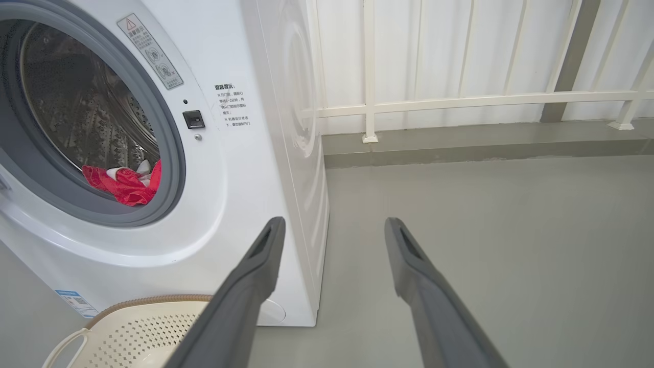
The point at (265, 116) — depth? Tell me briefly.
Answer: 295 mm or so.
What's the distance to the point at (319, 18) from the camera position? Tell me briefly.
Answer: 1066 mm.
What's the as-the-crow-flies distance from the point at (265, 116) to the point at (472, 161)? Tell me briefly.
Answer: About 1136 mm, straight-line.
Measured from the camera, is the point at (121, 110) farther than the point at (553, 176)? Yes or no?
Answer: no
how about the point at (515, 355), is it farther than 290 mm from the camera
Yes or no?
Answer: yes
